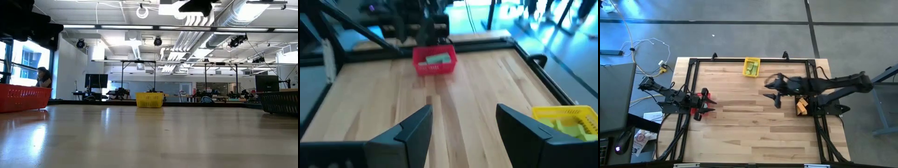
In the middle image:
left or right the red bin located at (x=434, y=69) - left
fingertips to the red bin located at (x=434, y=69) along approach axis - 42.5 cm
